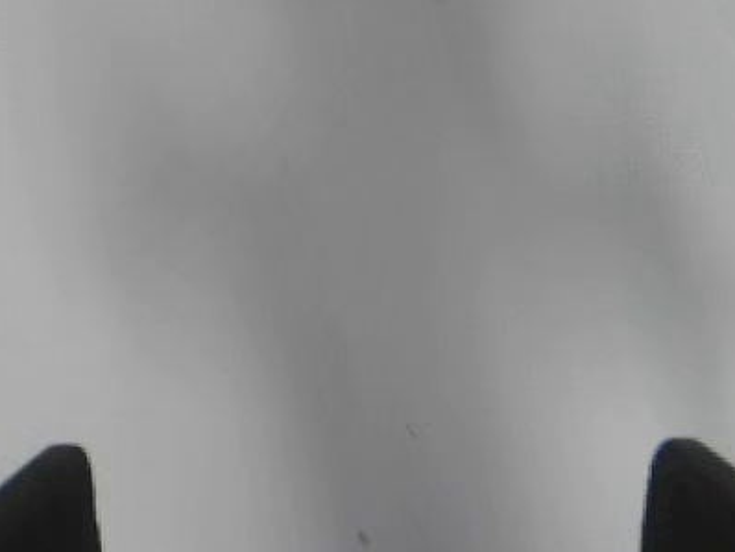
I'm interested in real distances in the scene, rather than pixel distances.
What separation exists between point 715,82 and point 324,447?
0.14 meters

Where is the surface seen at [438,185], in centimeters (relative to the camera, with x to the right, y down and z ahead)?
(1.9, -2.4, 23.6)

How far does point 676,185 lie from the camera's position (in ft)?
0.72

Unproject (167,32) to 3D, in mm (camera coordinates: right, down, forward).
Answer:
(-56, -68, 252)

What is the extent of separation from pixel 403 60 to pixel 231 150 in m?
0.05

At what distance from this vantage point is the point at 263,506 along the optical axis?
0.26 m

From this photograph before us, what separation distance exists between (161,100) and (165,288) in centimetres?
5.4

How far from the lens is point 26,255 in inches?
10.79

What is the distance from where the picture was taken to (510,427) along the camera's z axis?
9.46 inches

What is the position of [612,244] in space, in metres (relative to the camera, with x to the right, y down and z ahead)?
(0.060, -0.008, 0.226)

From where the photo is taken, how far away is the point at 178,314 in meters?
0.26

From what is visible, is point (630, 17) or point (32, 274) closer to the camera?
point (630, 17)

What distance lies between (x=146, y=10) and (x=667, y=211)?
150 millimetres

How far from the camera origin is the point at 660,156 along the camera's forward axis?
0.22m

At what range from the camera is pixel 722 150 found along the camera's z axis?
0.709ft

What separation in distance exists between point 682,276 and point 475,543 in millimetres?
90

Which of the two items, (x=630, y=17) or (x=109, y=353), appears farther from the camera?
(x=109, y=353)

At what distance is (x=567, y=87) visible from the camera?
224 millimetres

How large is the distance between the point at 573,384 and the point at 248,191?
0.332ft

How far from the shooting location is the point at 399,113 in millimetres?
236
